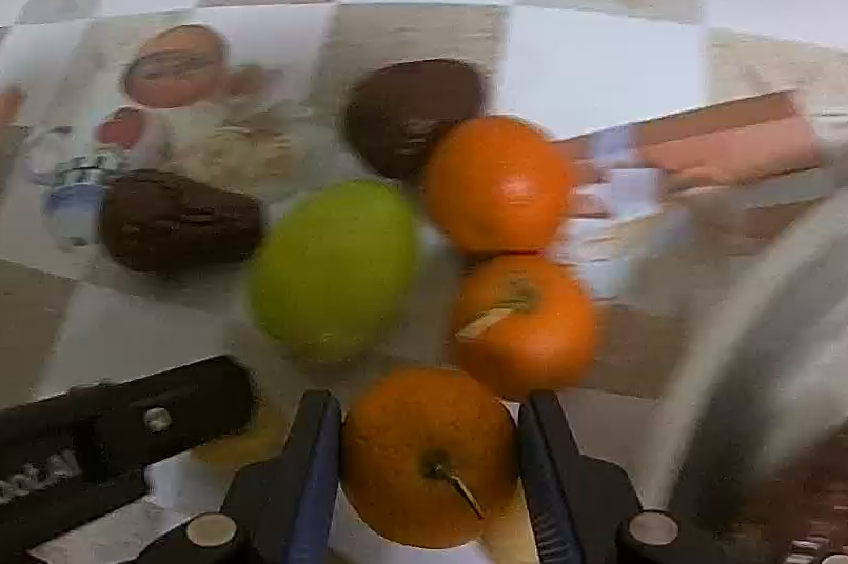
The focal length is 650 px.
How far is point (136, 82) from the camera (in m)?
0.245
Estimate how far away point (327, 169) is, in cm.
20.8
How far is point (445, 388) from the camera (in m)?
0.121
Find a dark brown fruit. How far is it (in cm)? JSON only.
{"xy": [405, 106], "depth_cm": 17.8}
